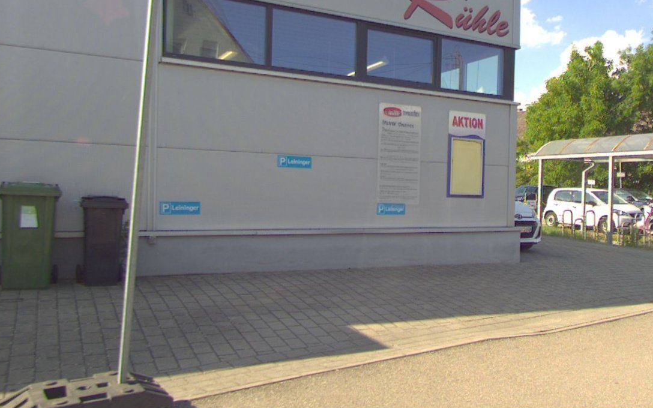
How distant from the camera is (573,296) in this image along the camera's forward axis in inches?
300

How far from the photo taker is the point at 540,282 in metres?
8.27

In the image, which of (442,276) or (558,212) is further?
(558,212)

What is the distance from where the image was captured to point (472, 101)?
9.55m

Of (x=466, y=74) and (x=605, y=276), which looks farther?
(x=466, y=74)

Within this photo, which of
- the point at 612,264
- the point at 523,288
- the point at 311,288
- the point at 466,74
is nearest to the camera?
the point at 311,288

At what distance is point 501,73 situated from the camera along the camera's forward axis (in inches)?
399

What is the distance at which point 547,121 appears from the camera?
121ft

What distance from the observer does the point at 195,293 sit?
6.49 m

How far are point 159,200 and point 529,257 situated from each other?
6.56m

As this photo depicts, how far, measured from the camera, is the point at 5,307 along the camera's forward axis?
5.55m

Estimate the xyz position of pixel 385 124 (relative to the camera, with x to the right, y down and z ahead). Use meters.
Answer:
(0.89, -1.15, 8.90)

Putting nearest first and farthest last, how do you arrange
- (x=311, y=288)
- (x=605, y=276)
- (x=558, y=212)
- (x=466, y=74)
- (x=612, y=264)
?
(x=311, y=288) → (x=605, y=276) → (x=612, y=264) → (x=466, y=74) → (x=558, y=212)

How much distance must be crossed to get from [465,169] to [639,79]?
101 ft

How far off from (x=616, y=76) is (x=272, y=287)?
36.0 metres

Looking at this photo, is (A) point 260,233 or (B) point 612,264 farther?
(B) point 612,264

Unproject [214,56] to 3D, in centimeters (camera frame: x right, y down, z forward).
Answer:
(-143, -185, 786)

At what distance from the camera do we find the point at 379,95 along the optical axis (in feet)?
28.9

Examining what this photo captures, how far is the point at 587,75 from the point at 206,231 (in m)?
35.8

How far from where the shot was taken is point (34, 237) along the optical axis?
6.38 m

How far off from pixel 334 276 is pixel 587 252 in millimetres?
6638

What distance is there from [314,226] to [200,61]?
2.59 m

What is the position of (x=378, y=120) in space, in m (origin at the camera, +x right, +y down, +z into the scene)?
(0.78, -1.20, 8.82)
